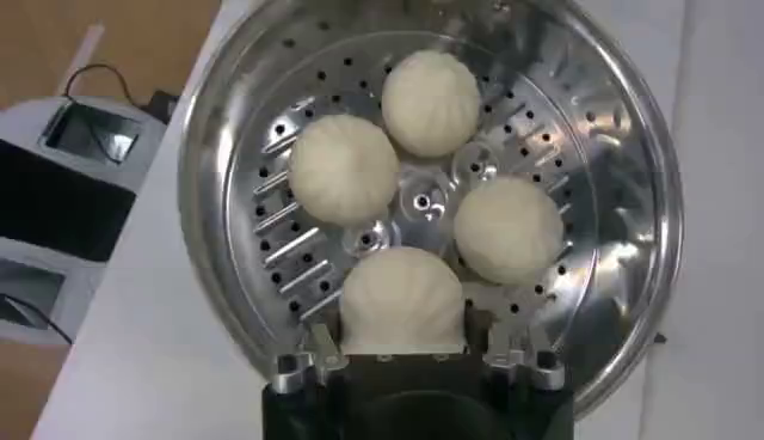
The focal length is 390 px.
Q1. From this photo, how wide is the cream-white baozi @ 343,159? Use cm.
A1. I'd say 6.8cm.

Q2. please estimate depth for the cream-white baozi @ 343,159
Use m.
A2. That's 0.236m.

